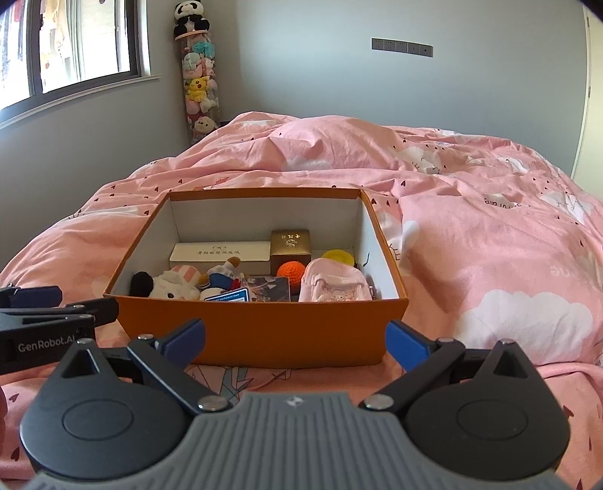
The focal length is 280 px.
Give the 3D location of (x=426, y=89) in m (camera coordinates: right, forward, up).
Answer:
(0.921, 1.596, 1.163)

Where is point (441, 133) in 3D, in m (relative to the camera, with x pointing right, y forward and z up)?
(0.646, 1.059, 0.534)

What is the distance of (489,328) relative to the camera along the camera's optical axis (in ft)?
0.72

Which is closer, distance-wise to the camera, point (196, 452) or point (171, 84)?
point (196, 452)

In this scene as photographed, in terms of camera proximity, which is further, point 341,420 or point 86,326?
point 86,326

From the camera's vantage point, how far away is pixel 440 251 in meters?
0.35

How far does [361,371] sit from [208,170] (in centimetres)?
60.7

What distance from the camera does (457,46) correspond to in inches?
52.12

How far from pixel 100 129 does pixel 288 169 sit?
1.28m

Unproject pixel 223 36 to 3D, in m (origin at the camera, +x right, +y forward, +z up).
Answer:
(-0.577, 1.679, 1.708)

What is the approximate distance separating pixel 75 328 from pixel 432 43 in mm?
2231

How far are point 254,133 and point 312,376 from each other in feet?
2.96

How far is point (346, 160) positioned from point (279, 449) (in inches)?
27.95

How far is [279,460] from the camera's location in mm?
38

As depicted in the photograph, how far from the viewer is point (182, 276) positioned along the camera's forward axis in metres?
0.34

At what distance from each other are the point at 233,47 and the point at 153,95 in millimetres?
731

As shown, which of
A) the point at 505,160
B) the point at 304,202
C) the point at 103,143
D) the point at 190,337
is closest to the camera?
the point at 190,337

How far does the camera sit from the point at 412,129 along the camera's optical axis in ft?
3.54

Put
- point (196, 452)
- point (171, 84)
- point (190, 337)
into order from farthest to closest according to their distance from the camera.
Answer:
point (171, 84)
point (190, 337)
point (196, 452)

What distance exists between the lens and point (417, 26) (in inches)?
52.73

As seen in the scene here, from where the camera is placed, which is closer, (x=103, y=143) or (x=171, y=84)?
(x=103, y=143)

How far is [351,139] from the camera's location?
691 mm

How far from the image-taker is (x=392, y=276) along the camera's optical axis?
0.27 metres
